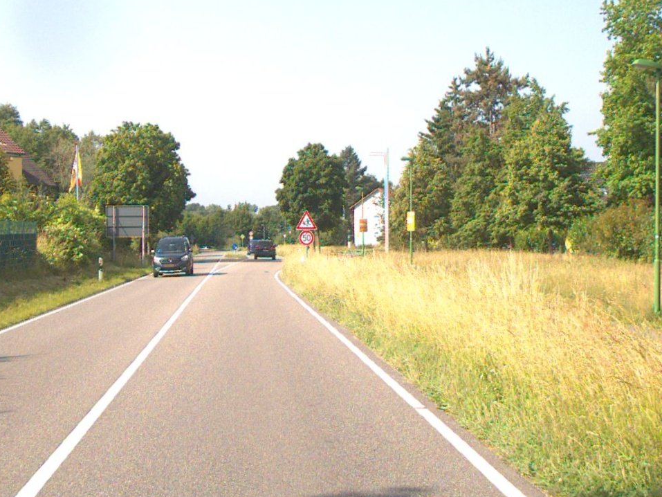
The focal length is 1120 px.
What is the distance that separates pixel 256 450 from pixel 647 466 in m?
2.88

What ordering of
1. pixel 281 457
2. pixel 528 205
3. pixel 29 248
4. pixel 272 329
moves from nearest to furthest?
pixel 281 457 → pixel 272 329 → pixel 29 248 → pixel 528 205

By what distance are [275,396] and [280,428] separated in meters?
1.87

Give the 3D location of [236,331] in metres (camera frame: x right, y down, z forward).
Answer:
(-1.65, 1.39, 19.49)

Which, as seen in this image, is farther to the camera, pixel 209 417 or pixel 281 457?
pixel 209 417

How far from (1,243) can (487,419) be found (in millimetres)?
28059

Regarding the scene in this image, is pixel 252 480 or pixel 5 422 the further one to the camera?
pixel 5 422

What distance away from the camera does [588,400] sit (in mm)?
7810

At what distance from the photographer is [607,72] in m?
75.7

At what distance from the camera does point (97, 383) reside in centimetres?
1207

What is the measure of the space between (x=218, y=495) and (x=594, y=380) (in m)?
2.63

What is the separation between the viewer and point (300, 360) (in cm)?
1483

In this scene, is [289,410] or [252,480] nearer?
[252,480]

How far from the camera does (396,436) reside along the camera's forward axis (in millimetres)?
9095

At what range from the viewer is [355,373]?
13.4 meters

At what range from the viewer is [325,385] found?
1231 cm

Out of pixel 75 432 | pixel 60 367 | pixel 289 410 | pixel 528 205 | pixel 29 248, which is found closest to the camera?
pixel 75 432

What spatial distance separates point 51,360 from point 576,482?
943cm

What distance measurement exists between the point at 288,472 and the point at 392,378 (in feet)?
18.1

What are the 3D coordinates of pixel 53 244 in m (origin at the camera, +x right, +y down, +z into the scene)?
(-11.25, -0.14, 44.66)

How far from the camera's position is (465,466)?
8.00m

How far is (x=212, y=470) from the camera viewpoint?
7.59m

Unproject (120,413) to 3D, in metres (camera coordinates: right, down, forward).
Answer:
(-1.89, 1.42, 9.99)
